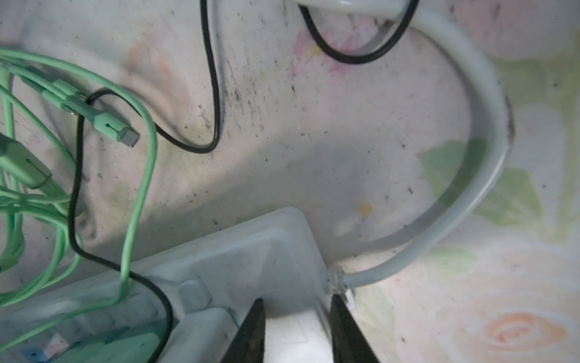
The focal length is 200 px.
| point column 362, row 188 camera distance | 10 cm |
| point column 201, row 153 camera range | 12 cm |
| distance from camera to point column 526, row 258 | 9 cm |
